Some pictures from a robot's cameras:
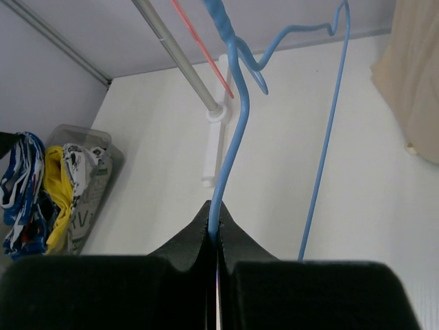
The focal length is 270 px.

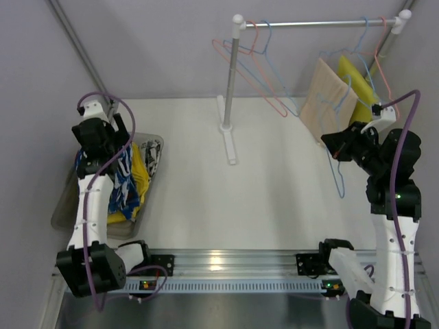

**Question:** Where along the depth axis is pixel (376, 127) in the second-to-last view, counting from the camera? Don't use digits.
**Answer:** nineteen inches

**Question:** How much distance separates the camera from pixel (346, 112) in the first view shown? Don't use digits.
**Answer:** twenty inches

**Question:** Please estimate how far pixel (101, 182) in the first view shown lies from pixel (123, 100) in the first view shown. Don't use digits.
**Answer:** thirteen inches

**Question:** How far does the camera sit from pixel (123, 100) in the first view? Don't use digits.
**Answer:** thirty-five inches

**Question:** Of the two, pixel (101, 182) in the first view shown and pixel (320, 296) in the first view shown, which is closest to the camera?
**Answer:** pixel (320, 296) in the first view shown

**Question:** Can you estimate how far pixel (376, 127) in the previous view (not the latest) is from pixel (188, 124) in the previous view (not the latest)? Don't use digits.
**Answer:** seventeen inches

